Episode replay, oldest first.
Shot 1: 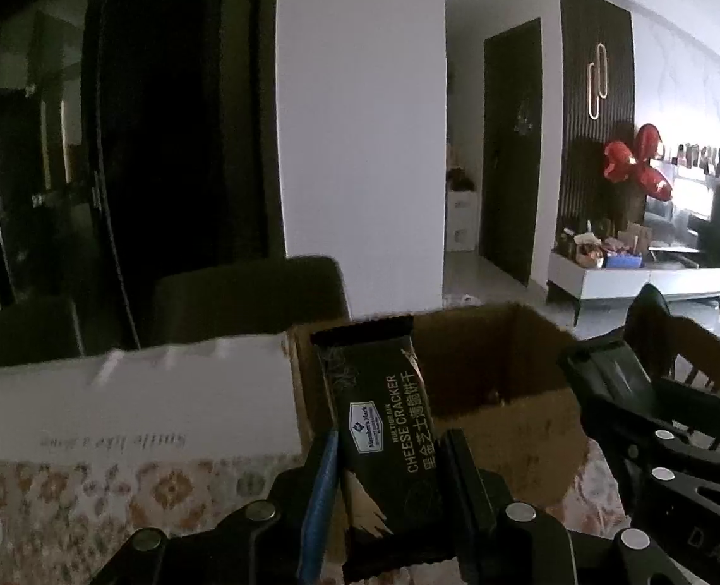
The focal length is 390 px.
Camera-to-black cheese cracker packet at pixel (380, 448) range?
Approximately 0.11 m.
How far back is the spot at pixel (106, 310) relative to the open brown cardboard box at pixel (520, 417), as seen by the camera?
Approximately 1.21 m.
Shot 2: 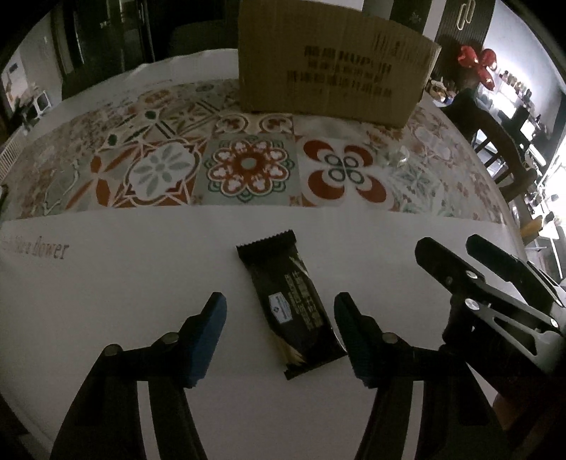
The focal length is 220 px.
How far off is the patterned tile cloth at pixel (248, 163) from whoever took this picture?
Roughly 0.19 m.
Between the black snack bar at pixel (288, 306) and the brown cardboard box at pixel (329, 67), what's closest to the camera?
The nearer one is the black snack bar.
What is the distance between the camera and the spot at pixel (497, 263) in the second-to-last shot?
Roughly 3.25 m from the viewpoint.
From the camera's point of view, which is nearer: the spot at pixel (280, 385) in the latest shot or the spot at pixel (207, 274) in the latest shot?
The spot at pixel (280, 385) in the latest shot, it seems.
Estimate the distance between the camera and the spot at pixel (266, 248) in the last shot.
0.14 m from the camera.
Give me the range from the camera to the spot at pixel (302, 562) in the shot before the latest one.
0.06 m from the camera.
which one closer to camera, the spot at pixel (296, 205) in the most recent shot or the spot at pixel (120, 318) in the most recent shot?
That would be the spot at pixel (120, 318) in the most recent shot.
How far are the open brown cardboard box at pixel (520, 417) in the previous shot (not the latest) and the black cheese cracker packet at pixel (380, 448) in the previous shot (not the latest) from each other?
About 0.15 m, straight-line.
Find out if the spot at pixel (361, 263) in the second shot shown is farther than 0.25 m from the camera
no
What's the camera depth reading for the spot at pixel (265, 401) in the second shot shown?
Estimated at 0.10 m.
